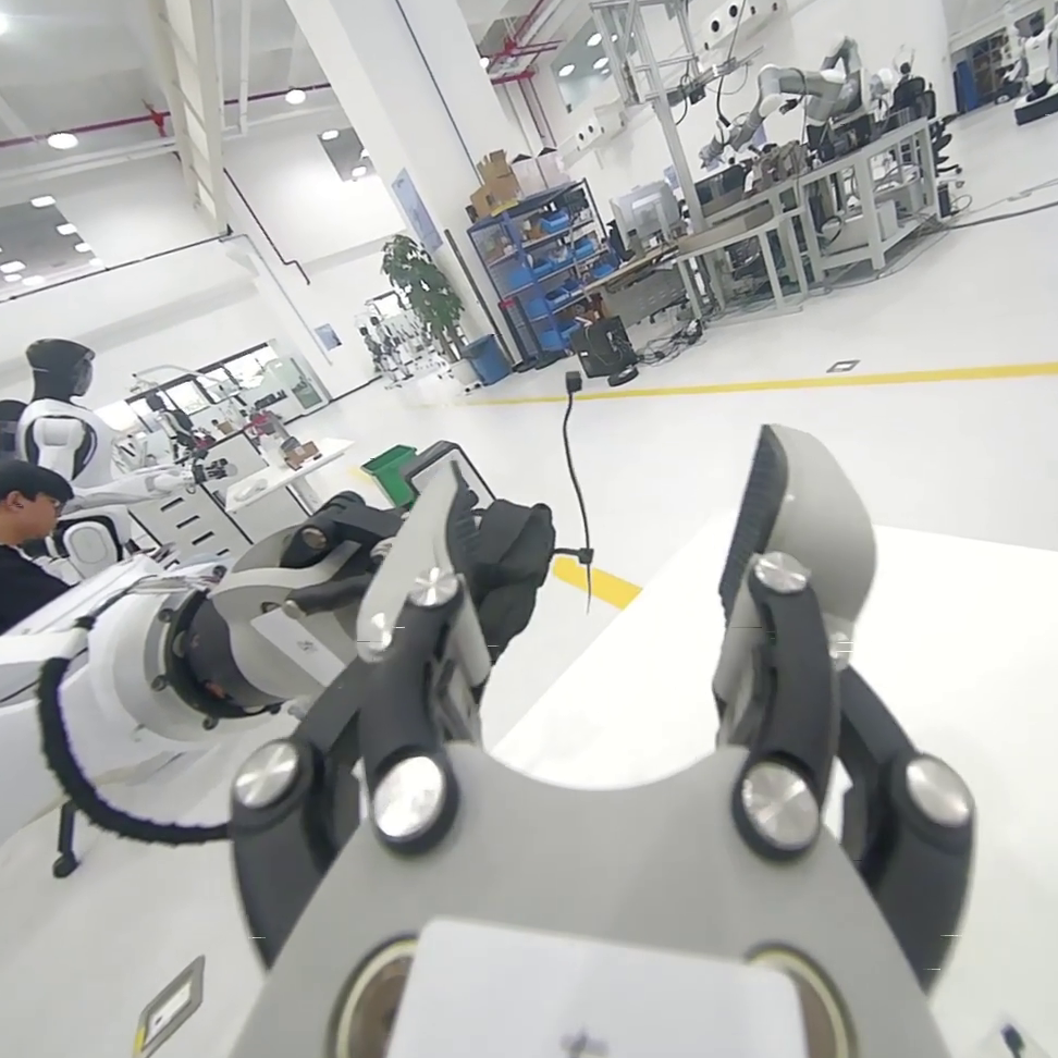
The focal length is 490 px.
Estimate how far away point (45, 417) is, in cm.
185.1
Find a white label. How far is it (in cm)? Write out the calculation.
Pixel: (492, 996)
Edge pixels: (405, 994), (796, 994)
Apparent size = 796 - 405 = 391 px
Real size ~ 3.4 cm
Depth = focal length * real size / apparent size = 490 * 3.4 / 391 = 4.3 cm
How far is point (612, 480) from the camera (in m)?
2.32
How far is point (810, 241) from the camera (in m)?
3.46
